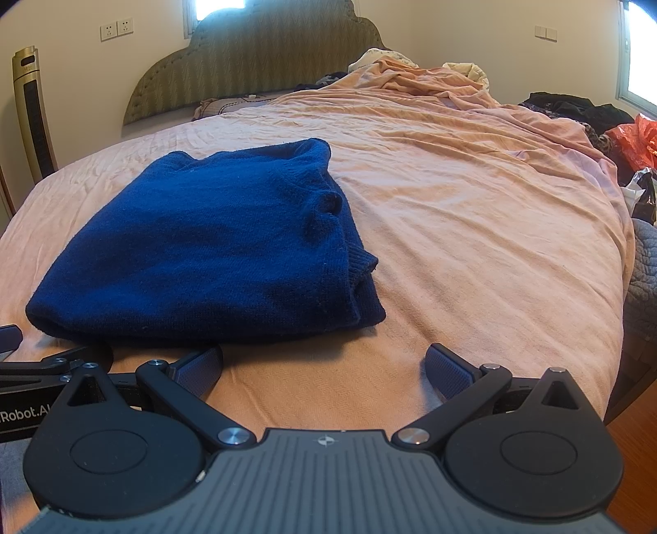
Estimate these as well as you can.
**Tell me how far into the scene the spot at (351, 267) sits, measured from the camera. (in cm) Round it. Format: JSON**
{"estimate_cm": 14}

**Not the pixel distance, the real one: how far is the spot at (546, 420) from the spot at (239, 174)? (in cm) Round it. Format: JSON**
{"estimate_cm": 26}

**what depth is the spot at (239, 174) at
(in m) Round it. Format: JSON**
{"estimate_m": 0.24}

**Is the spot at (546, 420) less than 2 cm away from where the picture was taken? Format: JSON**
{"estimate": false}

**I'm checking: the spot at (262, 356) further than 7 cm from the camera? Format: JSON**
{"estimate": true}

